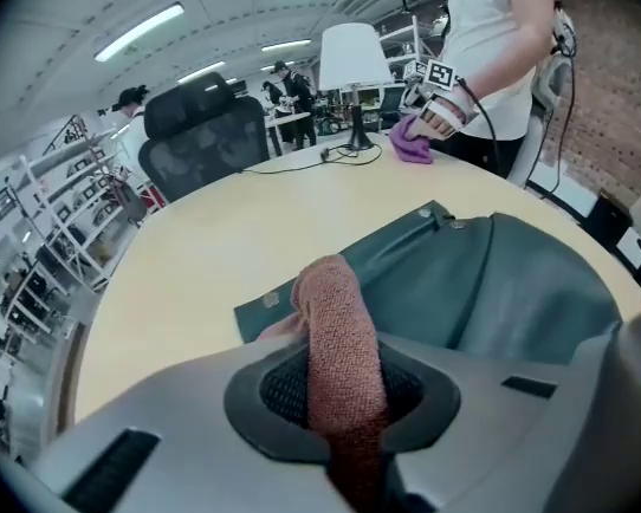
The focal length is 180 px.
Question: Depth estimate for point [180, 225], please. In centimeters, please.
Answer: Around 41.9 centimeters.

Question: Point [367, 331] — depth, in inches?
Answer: Its depth is about 3.3 inches.

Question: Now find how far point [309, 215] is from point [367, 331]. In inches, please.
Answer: It's about 10.0 inches.

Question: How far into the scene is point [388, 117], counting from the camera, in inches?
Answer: About 85.9 inches from the camera.

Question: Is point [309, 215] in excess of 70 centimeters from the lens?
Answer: no

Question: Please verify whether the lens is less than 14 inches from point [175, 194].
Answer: no

